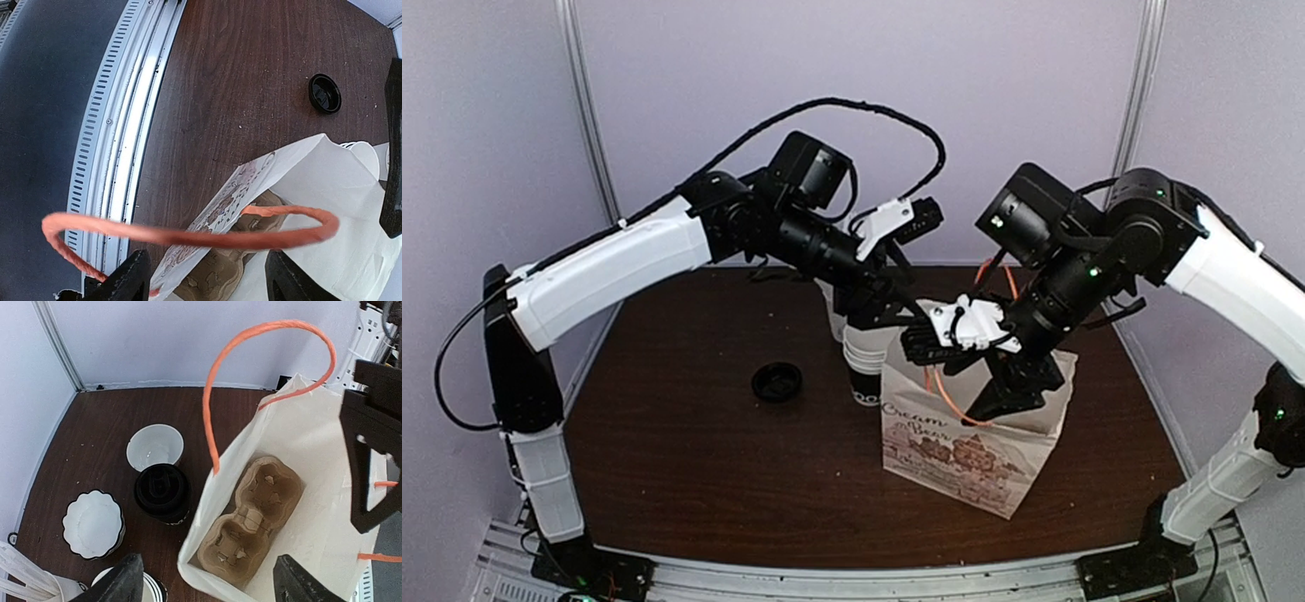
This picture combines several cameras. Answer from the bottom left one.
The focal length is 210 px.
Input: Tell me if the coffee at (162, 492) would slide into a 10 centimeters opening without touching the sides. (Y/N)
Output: Y
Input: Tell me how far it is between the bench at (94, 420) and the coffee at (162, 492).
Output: 38.9 centimeters
